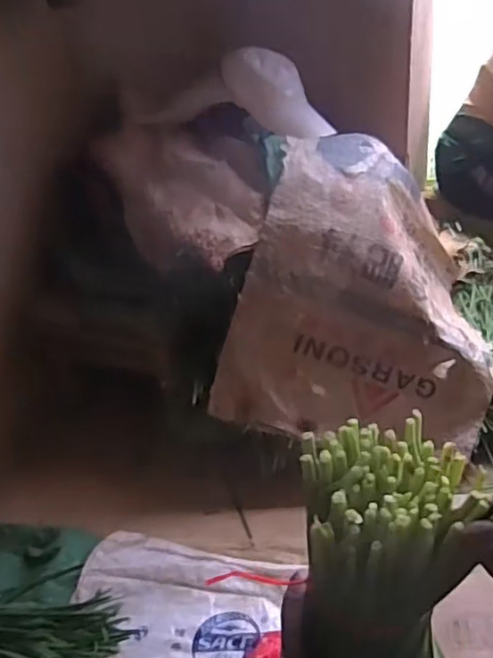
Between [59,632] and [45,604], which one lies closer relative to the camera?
[59,632]

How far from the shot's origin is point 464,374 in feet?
3.935

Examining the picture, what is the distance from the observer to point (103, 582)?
1143 mm

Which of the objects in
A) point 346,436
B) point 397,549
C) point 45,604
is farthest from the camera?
point 45,604

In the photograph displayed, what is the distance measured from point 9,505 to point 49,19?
943mm

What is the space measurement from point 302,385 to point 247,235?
306mm

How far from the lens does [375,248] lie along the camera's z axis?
3.944ft

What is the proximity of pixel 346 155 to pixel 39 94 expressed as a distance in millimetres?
607

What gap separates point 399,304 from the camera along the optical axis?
3.888ft

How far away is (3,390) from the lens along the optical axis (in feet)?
4.364

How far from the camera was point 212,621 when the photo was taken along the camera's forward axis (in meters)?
1.054

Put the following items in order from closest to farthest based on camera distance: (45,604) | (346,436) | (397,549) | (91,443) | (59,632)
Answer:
(397,549)
(346,436)
(59,632)
(45,604)
(91,443)

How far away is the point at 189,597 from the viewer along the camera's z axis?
109.7 centimetres

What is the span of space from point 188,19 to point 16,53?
1.165ft

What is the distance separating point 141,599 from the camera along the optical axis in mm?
1109

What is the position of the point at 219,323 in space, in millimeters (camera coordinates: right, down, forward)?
(-40, -3, 1286)

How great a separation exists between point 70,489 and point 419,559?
3.740 ft

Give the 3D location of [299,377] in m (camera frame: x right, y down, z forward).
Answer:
(0.117, 0.104, 1.236)

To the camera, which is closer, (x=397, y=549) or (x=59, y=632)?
(x=397, y=549)

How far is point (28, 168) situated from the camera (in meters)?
1.368

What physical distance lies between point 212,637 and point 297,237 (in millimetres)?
737

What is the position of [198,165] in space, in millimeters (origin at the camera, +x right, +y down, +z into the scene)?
(-81, -327, 1373)
